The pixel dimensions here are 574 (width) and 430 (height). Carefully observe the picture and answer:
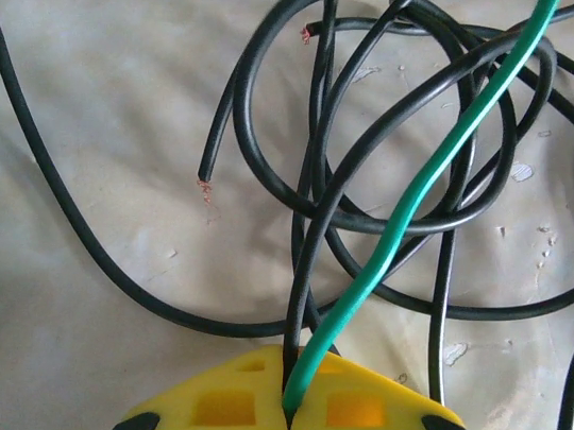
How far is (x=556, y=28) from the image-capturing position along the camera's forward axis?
0.136 m

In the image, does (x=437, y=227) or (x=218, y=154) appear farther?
(x=218, y=154)

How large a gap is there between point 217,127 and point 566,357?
4.17 inches

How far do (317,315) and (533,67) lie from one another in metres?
0.102

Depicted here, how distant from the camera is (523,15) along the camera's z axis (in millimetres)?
136

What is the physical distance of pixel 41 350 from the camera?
9.2 centimetres

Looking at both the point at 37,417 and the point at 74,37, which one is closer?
the point at 37,417

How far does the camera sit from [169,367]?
0.307 ft

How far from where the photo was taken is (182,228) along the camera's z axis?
0.342ft

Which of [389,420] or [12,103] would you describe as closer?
[389,420]

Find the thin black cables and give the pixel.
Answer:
(273, 99)

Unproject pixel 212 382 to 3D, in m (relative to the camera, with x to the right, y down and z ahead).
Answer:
(-0.013, 0.030, 0.074)

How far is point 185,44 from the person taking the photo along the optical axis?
4.77 inches

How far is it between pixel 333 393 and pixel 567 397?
65mm

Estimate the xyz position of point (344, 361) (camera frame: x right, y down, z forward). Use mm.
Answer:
(12, 29, 83)

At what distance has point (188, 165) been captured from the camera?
110 mm

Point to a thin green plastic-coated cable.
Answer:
(421, 187)

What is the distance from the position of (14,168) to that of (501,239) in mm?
128

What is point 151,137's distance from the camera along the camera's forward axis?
0.364ft
